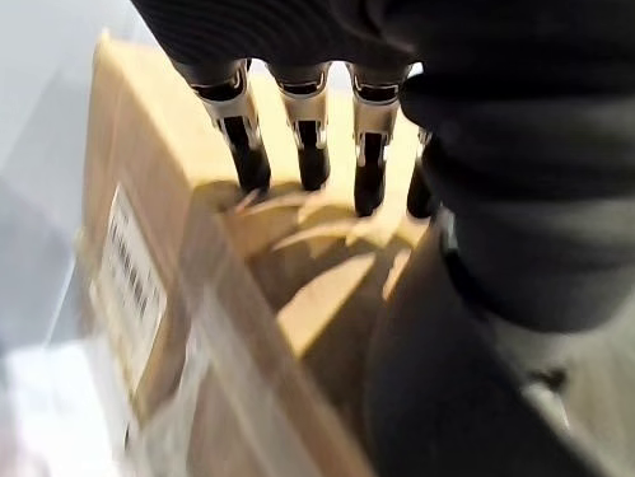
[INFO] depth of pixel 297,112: 12.8cm.
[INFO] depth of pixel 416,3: 5.4cm.
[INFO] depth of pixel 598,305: 6.7cm.
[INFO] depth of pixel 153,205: 16.5cm.
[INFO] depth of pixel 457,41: 5.3cm.
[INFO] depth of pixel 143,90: 17.3cm.
